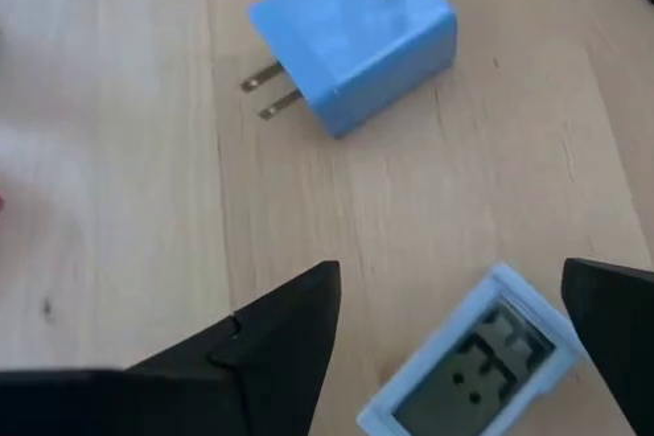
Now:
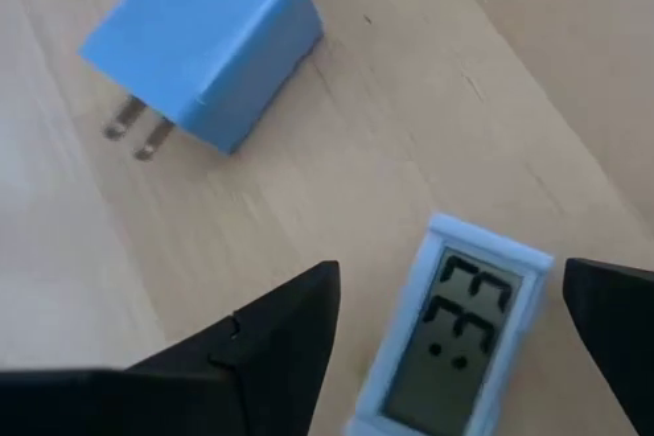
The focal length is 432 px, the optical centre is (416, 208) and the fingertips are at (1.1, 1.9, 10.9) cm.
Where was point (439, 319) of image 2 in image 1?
[471, 354]
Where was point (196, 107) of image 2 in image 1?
[329, 95]
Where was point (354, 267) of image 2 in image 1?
[410, 279]
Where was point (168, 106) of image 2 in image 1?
[309, 88]
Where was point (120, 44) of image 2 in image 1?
[286, 18]
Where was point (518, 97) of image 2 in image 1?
[603, 180]
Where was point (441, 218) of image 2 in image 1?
[505, 269]
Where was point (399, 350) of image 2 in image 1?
[428, 368]
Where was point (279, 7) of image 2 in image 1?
[430, 31]
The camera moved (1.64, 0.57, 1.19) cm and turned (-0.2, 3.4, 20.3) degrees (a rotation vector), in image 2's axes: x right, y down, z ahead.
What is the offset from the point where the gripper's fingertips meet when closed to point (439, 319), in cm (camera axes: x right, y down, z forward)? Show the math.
Same point in image 1: (471, 354)
Lens distortion: small
Without the rotation = (471, 354) rotated by (0.2, -3.4, -20.3) degrees = (492, 328)
Disparity in x = 492 − 439 = 53 px
Pixels from centre = 492 − 416 = 76 px
Depth = (focal length × move right − pixels from centre × move ahead) ÷ disparity = (432 × 1.64 − 76 × 1.19) ÷ 53 = (708.48 − 90.44) ÷ 53 = 618.04 ÷ 53 = 11.7 cm
Right of the camera = (x − centre x) × depth ÷ focal length = (439 − 416) × 11.7 ÷ 432 = 0.6 cm
Down from the camera = (y − centre y) × depth ÷ focal length = (319 − 208) × 11.7 ÷ 432 = 3.0 cm
From the fingertips = (right, down, depth) − fingertips = (0.6, 3.0, 11.7) − (1.1, 1.9, 10.9) = (-0.5, 1.1, 0.8) cm
Is that point where the fingertips would close? maybe
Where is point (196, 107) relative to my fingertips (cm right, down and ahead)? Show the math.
Same point in image 1: (329, 95)
Lens distortion: small
Without the rotation = (329, 95) rotated by (0.2, -3.4, -20.3) degrees = (268, 134)
Disparity in x = 268 − 196 = 72 px
Pixels from centre = 268 − 416 = -148 px
Depth = (focal length × move right − pixels from centre × move ahead) ÷ disparity = (432 × 1.64 − (-148) × 1.19) ÷ 72 = (708.48 − (-176.12)) ÷ 72 = 884.6 ÷ 72 = 12.3 cm
Right of the camera = (x − centre x) × depth ÷ focal length = (196 − 416) × 12.3 ÷ 432 = -6.3 cm
Down from the camera = (y − centre y) × depth ÷ focal length = (107 − 208) × 12.3 ÷ 432 = -2.9 cm
From the fingertips = (right, down, depth) − fingertips = (-6.3, -2.9, 12.3) − (1.1, 1.9, 10.9) = (-7.4, -4.8, 1.4) cm
Is that point where the fingertips would close? no
